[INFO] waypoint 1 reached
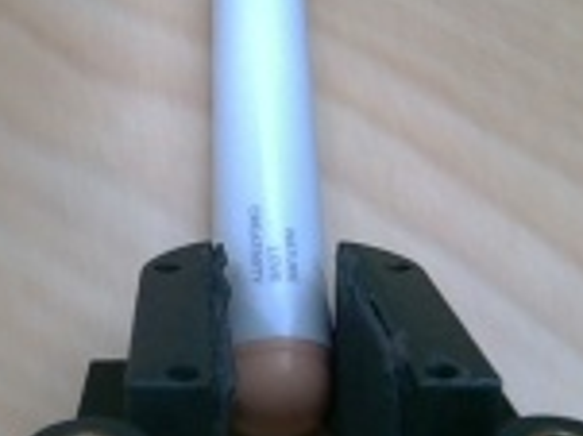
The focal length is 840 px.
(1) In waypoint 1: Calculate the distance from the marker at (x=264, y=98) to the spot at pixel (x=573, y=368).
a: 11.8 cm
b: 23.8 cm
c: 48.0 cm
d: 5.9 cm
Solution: d
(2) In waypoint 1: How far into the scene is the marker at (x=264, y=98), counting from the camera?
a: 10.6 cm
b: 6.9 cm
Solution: a
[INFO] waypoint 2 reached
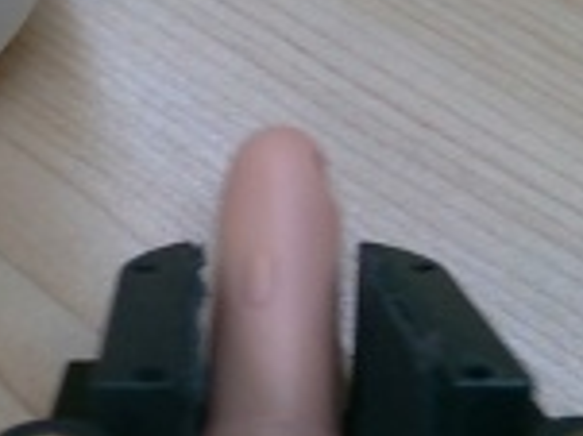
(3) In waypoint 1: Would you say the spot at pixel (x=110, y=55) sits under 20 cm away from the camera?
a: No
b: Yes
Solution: b
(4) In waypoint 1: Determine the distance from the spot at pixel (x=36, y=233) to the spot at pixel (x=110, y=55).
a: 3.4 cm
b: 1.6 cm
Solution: a
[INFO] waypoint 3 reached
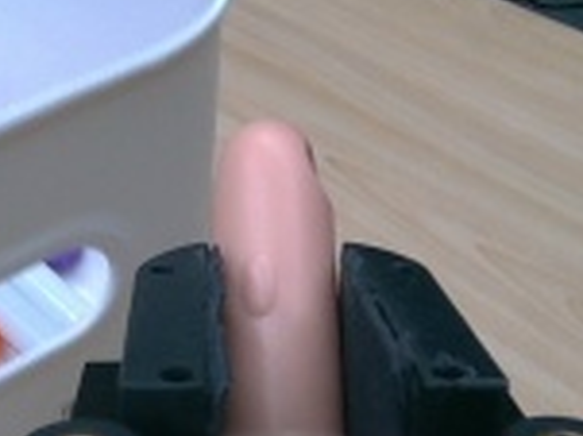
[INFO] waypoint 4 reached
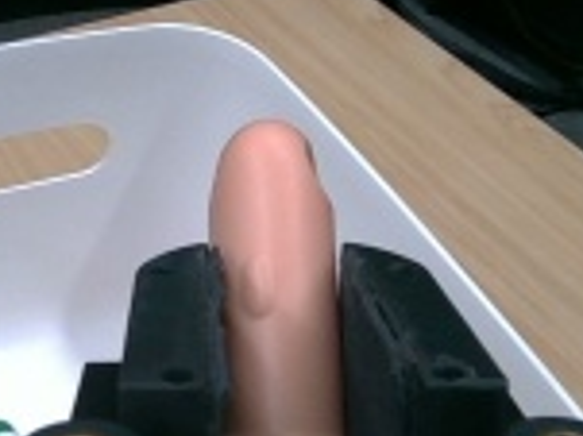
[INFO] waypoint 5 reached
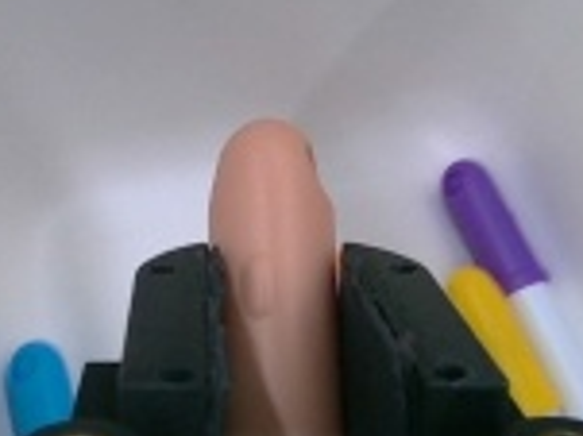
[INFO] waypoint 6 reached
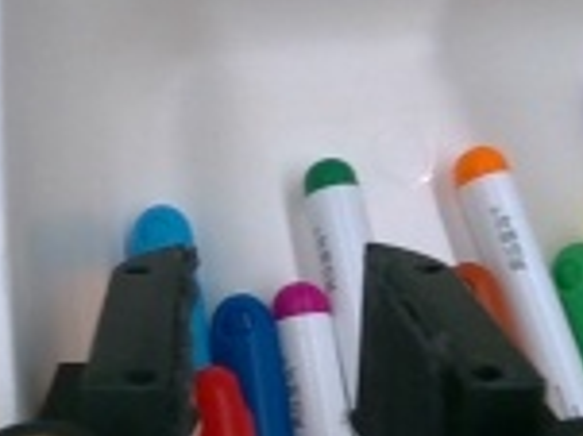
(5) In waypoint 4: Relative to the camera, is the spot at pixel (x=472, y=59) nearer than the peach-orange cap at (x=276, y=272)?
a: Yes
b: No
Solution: b
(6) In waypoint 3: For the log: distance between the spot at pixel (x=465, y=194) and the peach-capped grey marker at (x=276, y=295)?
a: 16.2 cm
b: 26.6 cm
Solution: b
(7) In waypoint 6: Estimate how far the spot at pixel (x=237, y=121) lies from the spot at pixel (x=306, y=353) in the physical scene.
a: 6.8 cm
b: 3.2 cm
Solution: a
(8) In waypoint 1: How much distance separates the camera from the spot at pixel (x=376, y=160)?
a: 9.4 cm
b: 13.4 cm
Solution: b
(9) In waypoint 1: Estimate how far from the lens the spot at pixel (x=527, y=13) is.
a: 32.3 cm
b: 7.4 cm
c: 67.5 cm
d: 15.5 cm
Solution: d
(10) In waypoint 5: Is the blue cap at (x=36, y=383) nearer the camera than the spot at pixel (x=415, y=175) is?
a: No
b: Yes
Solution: b
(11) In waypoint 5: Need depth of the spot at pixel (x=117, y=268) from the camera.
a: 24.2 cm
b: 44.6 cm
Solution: a
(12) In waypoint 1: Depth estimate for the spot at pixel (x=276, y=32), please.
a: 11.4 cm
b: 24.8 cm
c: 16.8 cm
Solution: a
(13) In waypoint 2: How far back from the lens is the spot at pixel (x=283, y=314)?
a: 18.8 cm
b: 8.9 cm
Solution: b
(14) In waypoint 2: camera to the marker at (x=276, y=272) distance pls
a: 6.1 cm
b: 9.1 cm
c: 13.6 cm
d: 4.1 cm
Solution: b
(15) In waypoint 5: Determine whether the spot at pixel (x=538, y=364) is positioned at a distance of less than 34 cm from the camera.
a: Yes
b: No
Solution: a
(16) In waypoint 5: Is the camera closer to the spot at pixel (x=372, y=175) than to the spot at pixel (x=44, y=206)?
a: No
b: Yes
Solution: a
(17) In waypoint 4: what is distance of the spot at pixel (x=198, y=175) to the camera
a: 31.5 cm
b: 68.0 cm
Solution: a
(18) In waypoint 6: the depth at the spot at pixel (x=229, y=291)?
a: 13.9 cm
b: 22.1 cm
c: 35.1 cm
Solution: b
